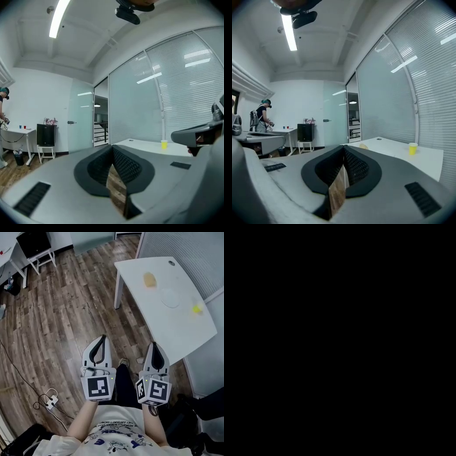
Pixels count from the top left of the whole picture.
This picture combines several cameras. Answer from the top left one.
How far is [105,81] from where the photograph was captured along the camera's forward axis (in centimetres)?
210.4

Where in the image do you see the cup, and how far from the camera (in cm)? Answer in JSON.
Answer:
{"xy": [163, 144], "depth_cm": 51.2}

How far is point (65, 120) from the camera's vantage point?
165.7cm

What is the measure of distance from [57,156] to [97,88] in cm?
264.2

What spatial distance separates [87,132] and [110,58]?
2552mm

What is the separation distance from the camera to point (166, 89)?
2.396 feet

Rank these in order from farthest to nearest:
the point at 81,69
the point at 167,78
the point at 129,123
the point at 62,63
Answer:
the point at 81,69 > the point at 62,63 > the point at 129,123 > the point at 167,78

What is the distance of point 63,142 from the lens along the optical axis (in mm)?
1539

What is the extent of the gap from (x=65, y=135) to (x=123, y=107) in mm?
1788

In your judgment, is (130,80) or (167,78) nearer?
(167,78)

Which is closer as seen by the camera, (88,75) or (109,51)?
(109,51)

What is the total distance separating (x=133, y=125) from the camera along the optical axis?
1087 mm

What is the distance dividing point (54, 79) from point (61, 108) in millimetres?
933

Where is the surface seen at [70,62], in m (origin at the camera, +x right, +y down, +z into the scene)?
(-1.623, -1.973, 1.960)

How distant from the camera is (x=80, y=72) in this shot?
7.335ft

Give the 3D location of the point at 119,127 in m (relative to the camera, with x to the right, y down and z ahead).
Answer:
(0.154, 0.323, 1.306)

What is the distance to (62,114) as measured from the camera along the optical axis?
1.628 m

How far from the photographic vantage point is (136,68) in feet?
3.639

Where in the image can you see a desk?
(19, 130)
